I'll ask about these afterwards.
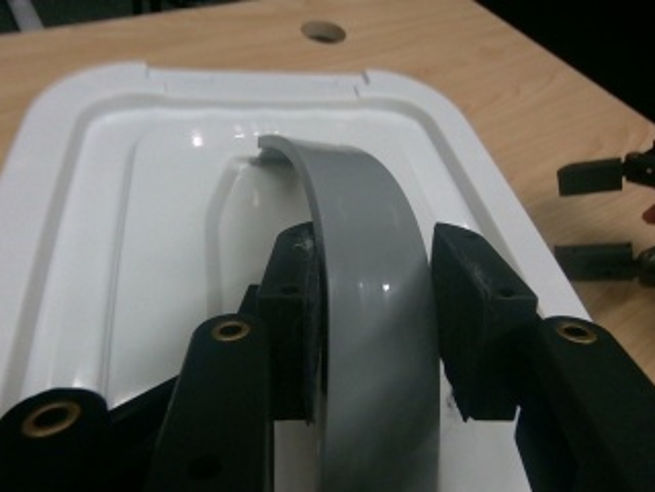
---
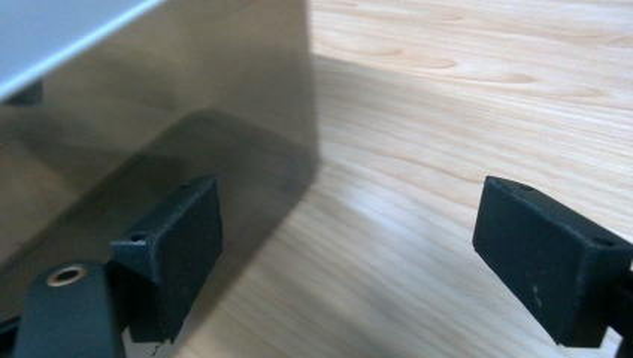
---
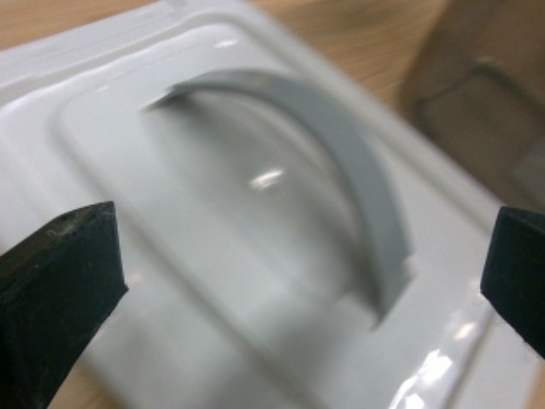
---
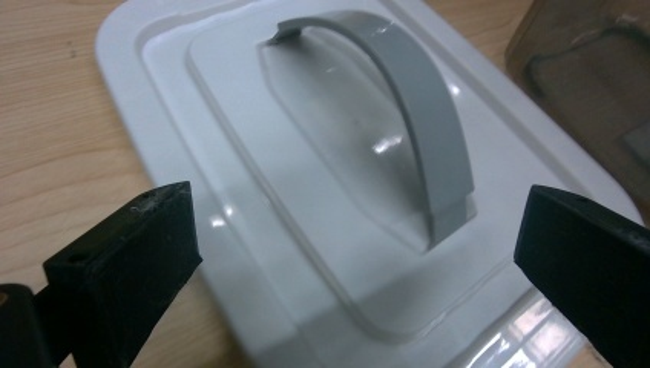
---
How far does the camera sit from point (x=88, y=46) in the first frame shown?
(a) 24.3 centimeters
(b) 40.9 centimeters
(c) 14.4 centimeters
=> (b) 40.9 centimeters
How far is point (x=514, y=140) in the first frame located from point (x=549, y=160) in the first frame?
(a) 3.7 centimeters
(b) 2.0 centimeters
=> (a) 3.7 centimeters
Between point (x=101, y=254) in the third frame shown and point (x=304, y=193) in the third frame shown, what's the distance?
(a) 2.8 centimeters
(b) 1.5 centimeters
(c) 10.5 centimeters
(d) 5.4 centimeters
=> (c) 10.5 centimeters
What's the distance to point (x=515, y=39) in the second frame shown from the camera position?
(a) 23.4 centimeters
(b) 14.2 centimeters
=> (a) 23.4 centimeters
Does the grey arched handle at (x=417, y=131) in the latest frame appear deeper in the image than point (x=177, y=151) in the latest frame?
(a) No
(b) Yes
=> (a) No
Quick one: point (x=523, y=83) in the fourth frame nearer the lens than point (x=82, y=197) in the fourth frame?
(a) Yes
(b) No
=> (b) No
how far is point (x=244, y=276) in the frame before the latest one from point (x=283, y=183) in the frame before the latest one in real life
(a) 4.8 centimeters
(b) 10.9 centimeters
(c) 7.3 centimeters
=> (a) 4.8 centimeters
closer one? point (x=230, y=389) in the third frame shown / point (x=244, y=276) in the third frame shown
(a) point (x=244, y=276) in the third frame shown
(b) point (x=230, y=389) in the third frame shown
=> (b) point (x=230, y=389) in the third frame shown
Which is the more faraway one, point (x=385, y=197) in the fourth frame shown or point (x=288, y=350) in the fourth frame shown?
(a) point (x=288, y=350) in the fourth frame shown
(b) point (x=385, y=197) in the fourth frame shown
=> (b) point (x=385, y=197) in the fourth frame shown
